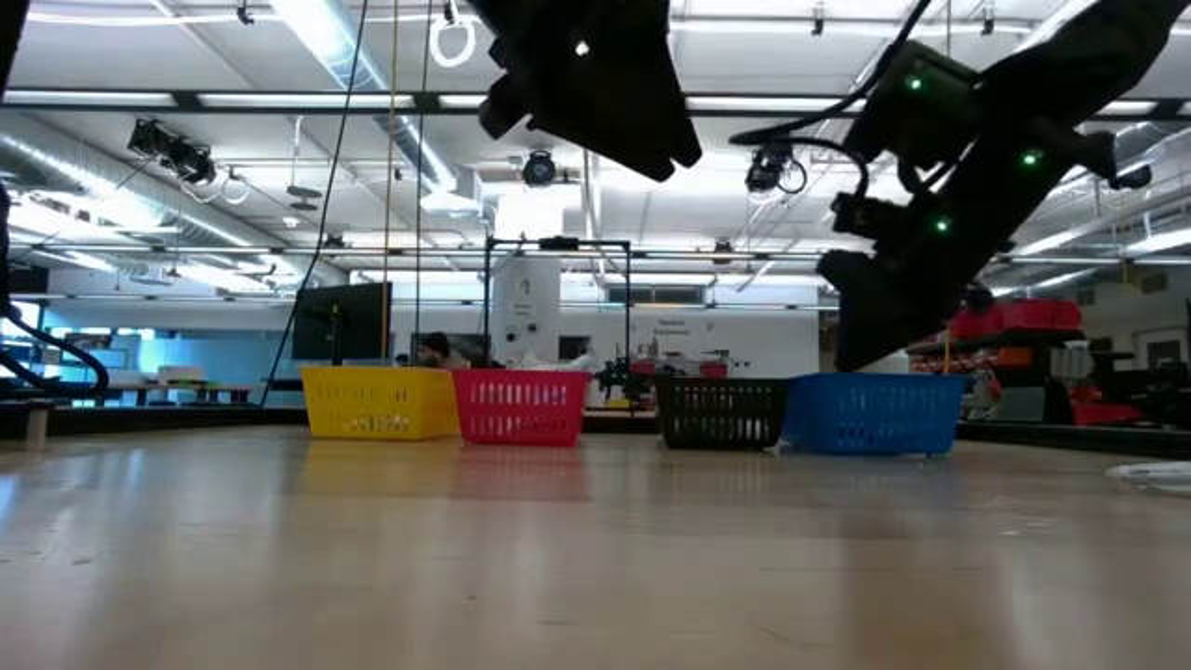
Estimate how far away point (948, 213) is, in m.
0.406
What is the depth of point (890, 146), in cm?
40.6
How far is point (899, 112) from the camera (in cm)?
38.7
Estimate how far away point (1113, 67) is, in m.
0.363
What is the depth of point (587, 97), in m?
0.314
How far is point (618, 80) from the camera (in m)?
0.263
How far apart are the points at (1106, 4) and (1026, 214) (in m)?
0.132
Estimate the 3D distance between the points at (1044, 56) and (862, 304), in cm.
17.9
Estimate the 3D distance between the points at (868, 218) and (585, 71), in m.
0.275
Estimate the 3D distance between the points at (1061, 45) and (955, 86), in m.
0.058
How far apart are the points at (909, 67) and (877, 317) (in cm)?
15.8
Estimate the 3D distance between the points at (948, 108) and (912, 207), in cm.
7.2
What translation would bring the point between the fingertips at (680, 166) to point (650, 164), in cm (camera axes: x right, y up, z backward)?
-1.5, 0.3, -0.8
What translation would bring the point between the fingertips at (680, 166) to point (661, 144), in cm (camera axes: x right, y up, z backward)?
-1.2, 0.4, 2.2
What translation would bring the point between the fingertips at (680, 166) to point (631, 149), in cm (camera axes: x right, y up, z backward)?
-2.5, 1.0, -0.5
